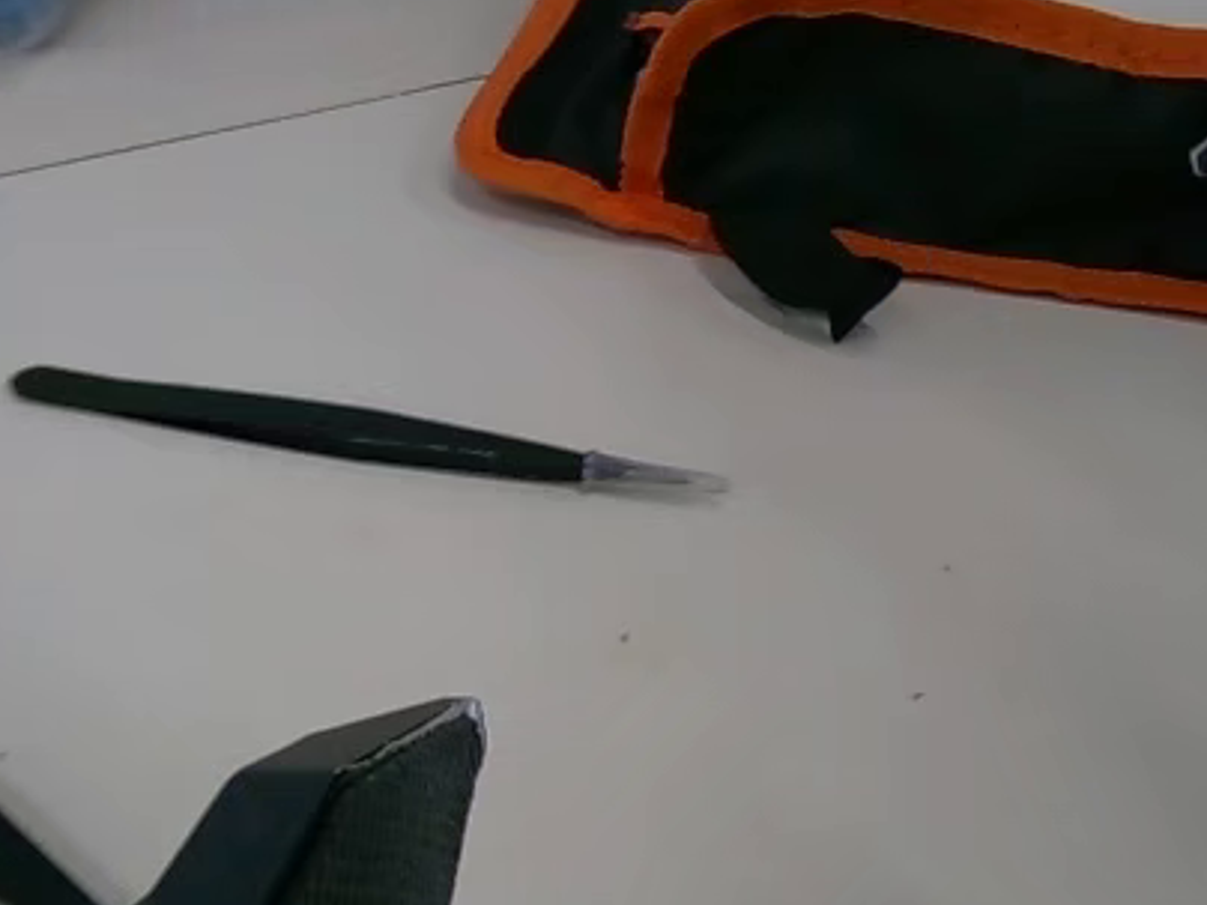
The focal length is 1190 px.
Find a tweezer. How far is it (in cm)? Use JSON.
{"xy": [327, 428], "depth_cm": 20.4}
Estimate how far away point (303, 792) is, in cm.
7.3
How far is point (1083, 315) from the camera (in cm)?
26.5
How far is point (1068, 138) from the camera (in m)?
0.265
